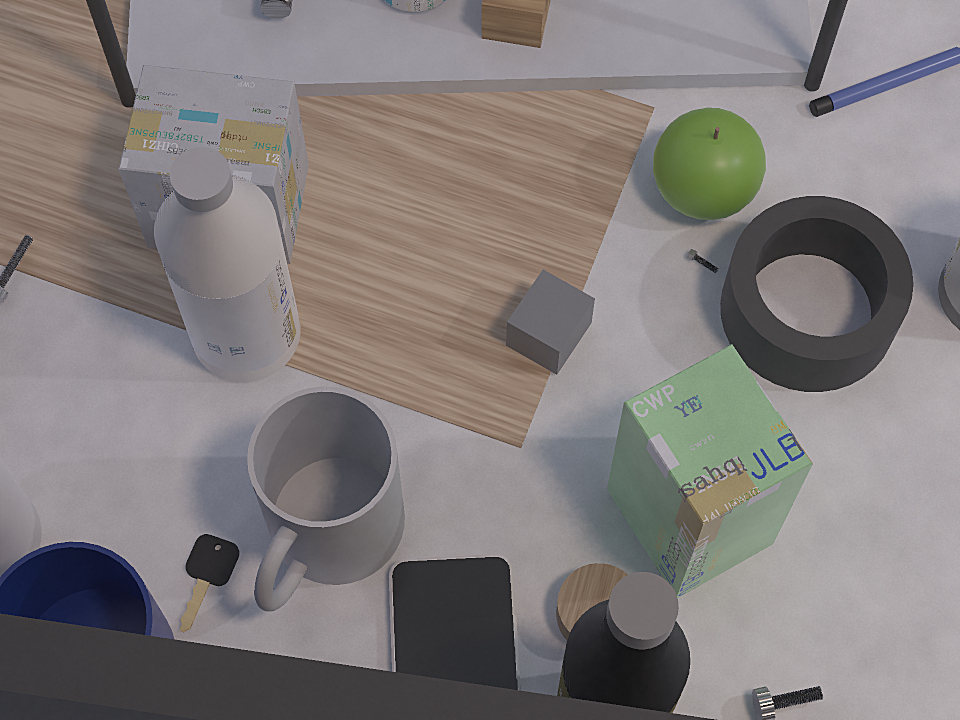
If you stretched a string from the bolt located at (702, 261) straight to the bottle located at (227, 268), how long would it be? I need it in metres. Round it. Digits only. 0.31
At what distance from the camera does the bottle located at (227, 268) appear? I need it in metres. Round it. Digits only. 0.94
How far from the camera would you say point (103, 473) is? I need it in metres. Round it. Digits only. 1.05
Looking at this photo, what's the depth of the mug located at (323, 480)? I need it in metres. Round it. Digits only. 1.04
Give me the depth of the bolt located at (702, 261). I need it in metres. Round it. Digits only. 1.10
